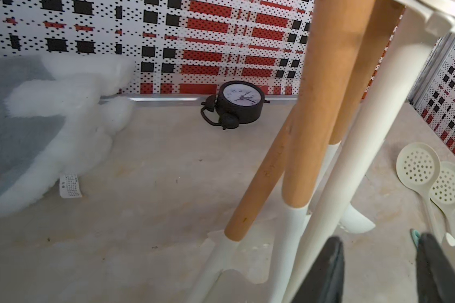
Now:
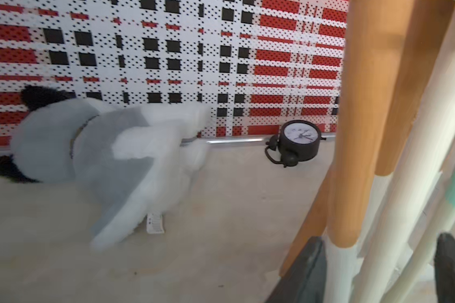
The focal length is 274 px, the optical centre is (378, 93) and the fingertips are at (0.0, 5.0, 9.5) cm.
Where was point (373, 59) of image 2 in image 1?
[335, 53]
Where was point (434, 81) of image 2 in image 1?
[384, 68]
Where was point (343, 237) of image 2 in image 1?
[296, 200]
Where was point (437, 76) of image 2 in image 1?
[387, 64]
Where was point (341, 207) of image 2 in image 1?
[296, 174]
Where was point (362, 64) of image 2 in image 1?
[325, 57]
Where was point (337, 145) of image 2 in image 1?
[293, 118]
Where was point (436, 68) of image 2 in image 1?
[386, 57]
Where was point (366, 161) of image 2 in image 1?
[322, 134]
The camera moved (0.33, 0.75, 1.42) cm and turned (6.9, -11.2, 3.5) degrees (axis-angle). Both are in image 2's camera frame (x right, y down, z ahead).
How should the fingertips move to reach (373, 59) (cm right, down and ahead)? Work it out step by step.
In image 1: (335, 53)
Lens distortion: small
With the camera's turn undone = (335, 53) rotated by (-6.9, 11.2, -3.5) degrees = (388, 88)
Disparity in y = 88 - 59 = 29 px
Pixels from centre = 88 - 93 = -5 px
Depth = (focal length * move down - pixels from centre * move ahead) / disparity = (274 * 0.75 - (-5) * 1.42) / 29 = (205.5 - (-7.1)) / 29 = 212.6 / 29 = 7.3 cm
Right of the camera = (x - centre x) * depth / focal length = (373 - 378) * 7.3 / 274 = -0.1 cm
Down from the camera = (y - centre y) * depth / focal length = (59 - 93) * 7.3 / 274 = -0.9 cm
From the fingertips = (right, down, depth) - fingertips = (-0.1, -0.9, 7.3) - (0.0, 5.0, 9.5) = (-0.1, -5.9, -2.2) cm
Between the fingers? no
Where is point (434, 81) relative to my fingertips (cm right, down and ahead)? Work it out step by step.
In image 1: (384, 68)
Lens distortion: small, but non-square pixels can throw off triangulation
Depth by eye ~ 11.0 cm
Right of the camera = (x - centre x) * depth / focal length = (434 - 378) * 11.0 / 274 = 2.2 cm
Down from the camera = (y - centre y) * depth / focal length = (81 - 93) * 11.0 / 274 = -0.5 cm
From the fingertips = (right, down, depth) - fingertips = (2.2, -0.5, 11.0) - (0.0, 5.0, 9.5) = (2.2, -5.5, 1.5) cm
Between the fingers? no
